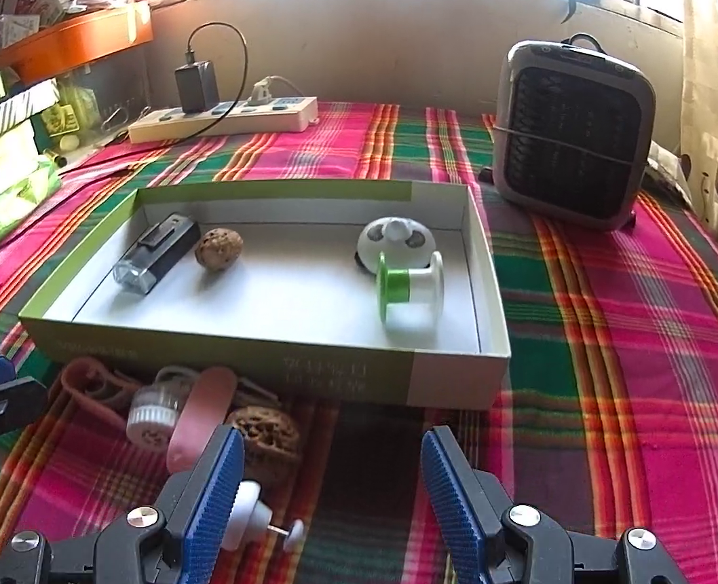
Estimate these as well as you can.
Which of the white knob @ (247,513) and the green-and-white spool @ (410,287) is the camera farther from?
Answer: The green-and-white spool.
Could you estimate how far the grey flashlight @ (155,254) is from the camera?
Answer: 23.5 centimeters.
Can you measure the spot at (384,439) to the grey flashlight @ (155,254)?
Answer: 17.5 centimeters.
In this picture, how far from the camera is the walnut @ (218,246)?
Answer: 23.0 centimeters.
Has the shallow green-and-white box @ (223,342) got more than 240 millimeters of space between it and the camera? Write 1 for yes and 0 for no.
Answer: 0
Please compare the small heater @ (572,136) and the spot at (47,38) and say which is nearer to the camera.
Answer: The small heater @ (572,136).
